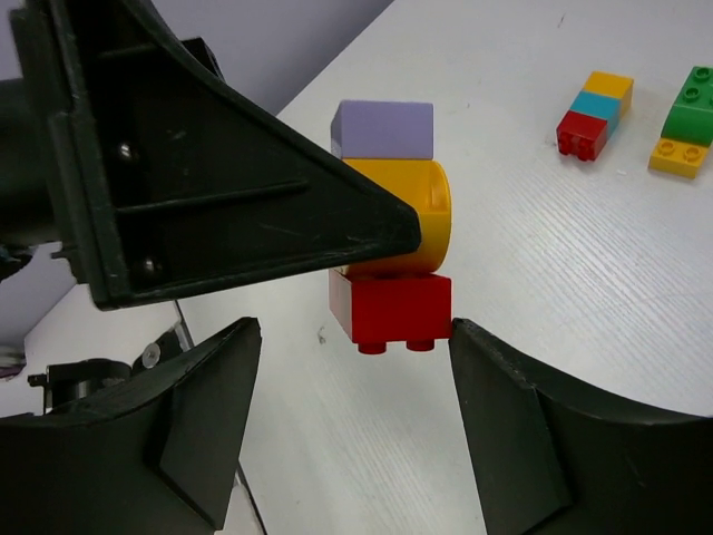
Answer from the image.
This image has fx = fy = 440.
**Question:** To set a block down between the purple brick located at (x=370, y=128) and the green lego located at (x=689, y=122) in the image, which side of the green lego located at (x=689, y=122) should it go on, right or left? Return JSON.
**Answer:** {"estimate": "left"}

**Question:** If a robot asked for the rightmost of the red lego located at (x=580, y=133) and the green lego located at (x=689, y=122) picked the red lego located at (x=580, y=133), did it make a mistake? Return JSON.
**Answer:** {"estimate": "yes"}

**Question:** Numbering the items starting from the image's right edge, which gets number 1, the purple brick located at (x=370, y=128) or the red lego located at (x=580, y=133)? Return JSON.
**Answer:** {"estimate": "the red lego"}

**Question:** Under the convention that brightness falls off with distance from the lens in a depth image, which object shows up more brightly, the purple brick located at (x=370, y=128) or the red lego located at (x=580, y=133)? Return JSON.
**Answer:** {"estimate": "the purple brick"}

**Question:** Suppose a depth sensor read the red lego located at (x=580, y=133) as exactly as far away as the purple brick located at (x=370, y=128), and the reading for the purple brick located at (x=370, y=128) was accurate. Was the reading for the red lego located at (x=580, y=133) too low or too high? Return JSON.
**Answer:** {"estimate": "too low"}

